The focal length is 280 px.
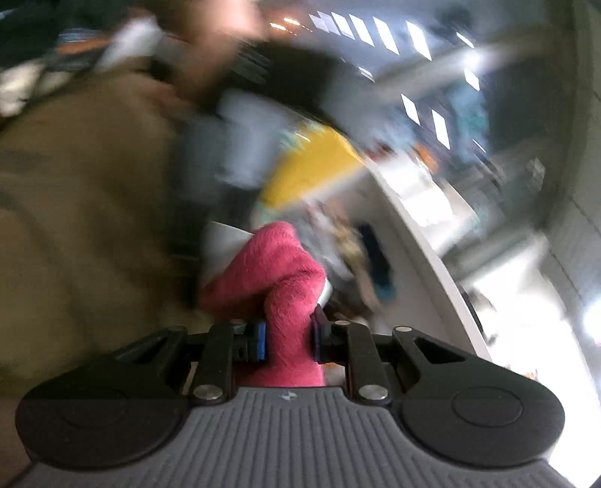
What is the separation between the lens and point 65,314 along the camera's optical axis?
11.8cm

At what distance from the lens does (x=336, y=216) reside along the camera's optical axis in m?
0.502

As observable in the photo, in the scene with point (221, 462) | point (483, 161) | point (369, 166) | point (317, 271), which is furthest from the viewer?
point (483, 161)

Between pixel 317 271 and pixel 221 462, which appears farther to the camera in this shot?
pixel 317 271

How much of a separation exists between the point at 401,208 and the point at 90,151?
41.5cm

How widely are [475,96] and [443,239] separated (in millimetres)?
1155

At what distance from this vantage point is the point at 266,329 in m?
0.106

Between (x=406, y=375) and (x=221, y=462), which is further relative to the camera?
(x=406, y=375)

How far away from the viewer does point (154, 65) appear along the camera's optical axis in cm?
15.0

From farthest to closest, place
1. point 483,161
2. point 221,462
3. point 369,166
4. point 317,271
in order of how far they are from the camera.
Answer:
point 483,161 → point 369,166 → point 317,271 → point 221,462

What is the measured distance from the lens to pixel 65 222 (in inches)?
5.51

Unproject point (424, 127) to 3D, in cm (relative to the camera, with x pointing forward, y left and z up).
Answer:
(117.2, -66.5, 59.0)

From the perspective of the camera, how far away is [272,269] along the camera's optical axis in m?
0.134

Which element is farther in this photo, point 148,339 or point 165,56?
point 165,56

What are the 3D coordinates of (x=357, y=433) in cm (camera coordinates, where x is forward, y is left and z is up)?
(4.2, -1.3, -3.4)

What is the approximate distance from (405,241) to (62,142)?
54.0 centimetres

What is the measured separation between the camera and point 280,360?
9.9cm

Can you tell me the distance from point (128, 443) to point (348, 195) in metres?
0.555

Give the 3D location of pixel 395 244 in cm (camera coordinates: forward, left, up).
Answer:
(58.6, -23.4, 0.6)

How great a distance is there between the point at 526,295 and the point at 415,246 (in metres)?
3.096

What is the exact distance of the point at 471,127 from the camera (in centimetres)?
119.2

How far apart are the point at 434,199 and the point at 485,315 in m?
2.454

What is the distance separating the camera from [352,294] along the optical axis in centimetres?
49.2
